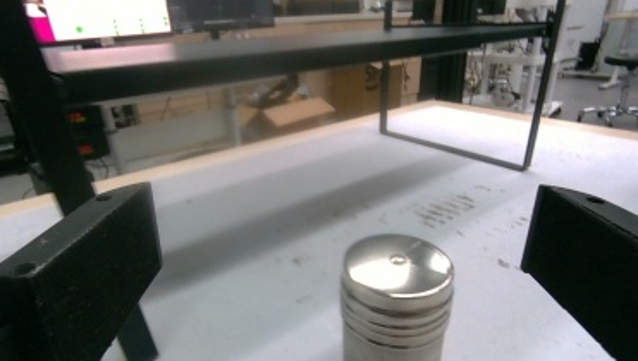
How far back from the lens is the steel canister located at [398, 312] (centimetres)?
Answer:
12.6
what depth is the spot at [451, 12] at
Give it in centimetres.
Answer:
139.3
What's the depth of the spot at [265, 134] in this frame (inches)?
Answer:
93.6
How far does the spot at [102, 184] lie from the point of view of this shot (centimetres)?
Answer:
41.3
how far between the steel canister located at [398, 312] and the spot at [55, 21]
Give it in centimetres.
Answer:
165.5
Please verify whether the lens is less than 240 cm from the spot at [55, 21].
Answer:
yes
